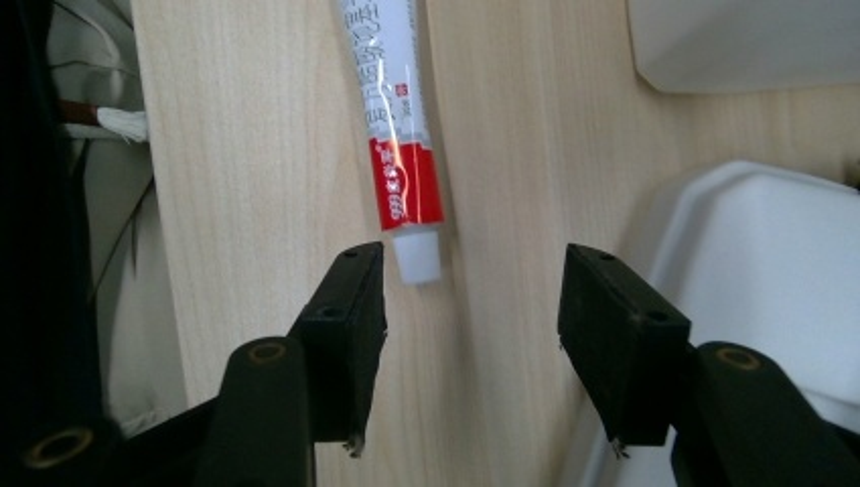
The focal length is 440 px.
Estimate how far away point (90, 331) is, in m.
0.232
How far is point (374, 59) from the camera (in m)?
0.141
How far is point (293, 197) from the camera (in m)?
0.157
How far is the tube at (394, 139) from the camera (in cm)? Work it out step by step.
Real size ≈ 1.9 cm
Opposite edges: (371, 143), (429, 135)
Size in the image = √((429 − 371)² + (143 − 135)²) = 59 px
Depth = focal length × real size ÷ size in the image = 440 × 1.9 ÷ 59 = 14.2 cm
